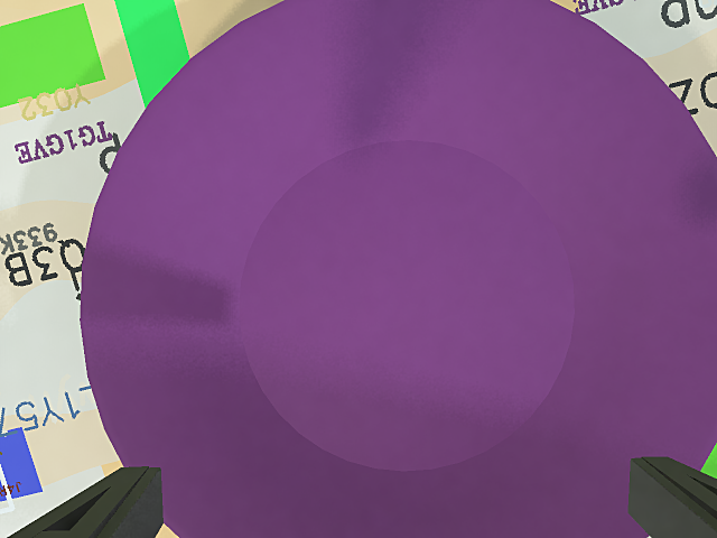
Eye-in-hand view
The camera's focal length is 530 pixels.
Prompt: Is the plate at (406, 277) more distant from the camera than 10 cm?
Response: Yes

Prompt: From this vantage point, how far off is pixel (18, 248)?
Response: 17 cm

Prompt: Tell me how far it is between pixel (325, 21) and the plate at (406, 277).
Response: 8 cm

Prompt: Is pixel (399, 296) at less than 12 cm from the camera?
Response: No

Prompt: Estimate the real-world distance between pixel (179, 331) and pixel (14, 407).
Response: 7 cm

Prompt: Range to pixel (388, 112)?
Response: 16 cm

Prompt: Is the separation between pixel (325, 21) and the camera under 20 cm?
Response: Yes

